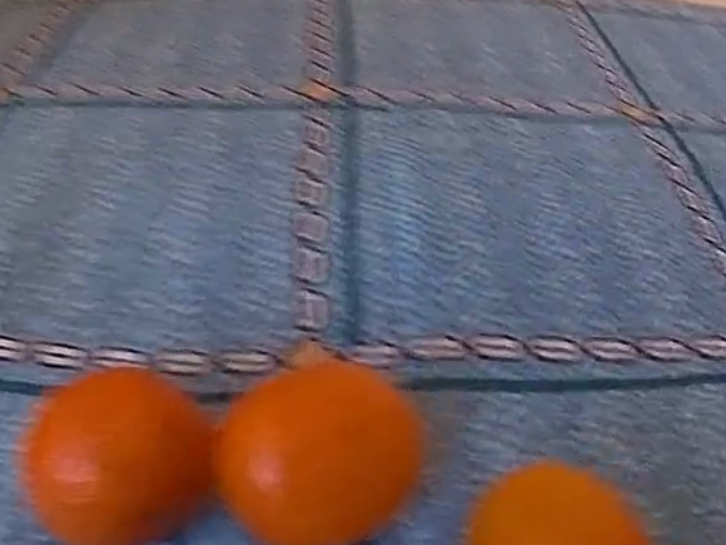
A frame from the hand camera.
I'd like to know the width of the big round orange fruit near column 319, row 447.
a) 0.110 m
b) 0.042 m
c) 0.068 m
b
